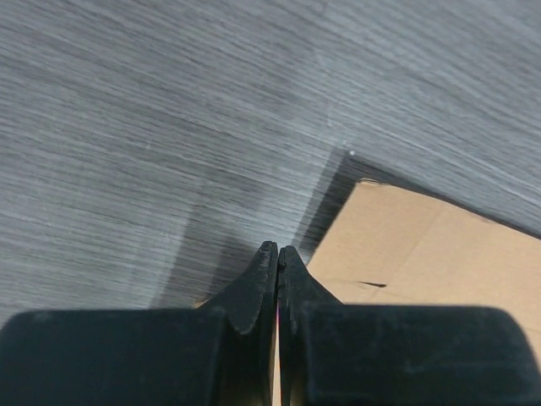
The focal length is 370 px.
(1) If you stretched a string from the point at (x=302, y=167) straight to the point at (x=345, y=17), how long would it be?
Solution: 6.2 centimetres.
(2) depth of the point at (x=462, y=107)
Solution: 16.5 centimetres.
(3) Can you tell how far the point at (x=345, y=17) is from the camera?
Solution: 13.9 centimetres.
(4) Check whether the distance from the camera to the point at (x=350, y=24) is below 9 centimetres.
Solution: Nope.
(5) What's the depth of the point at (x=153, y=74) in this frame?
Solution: 13.7 centimetres.
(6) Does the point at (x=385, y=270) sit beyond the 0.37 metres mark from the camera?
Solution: Nope.
